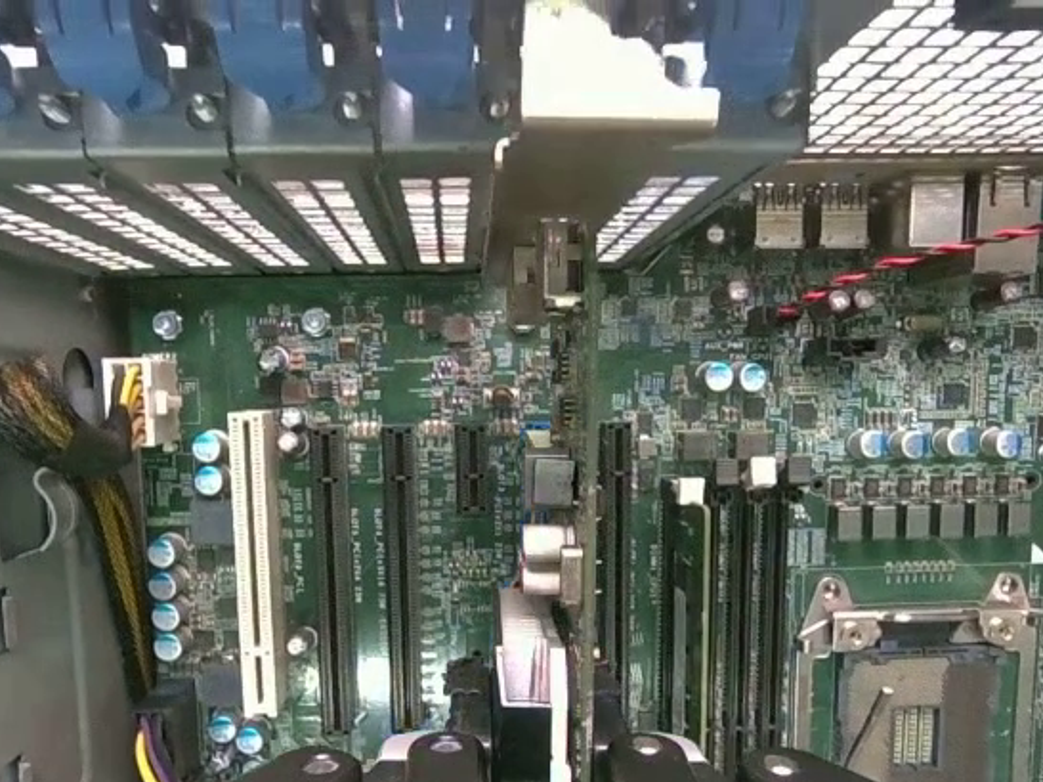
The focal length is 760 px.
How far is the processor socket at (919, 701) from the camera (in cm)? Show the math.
Actual size ~ 7.7 cm
Edge pixels: (792, 695), (1033, 707)
Apparent size = sqrt((1033 - 792)**2 + (707 - 695)**2) = 241 px
Distance from the camera = focal length * actual size / apparent size = 760 * 7.7 / 241 = 24.3 cm
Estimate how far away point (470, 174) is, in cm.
11.9
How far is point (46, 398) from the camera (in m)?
0.15
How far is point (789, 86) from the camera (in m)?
0.10
